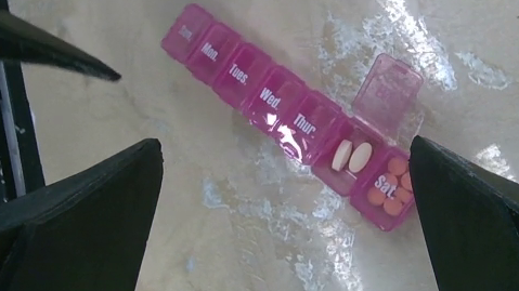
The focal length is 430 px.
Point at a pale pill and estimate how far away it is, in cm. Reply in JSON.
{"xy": [362, 154], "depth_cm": 23.7}
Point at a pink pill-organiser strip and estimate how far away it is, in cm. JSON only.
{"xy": [290, 111], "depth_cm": 25.1}
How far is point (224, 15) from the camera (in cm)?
31.3
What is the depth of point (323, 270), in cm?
24.7
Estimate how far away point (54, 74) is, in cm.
37.1
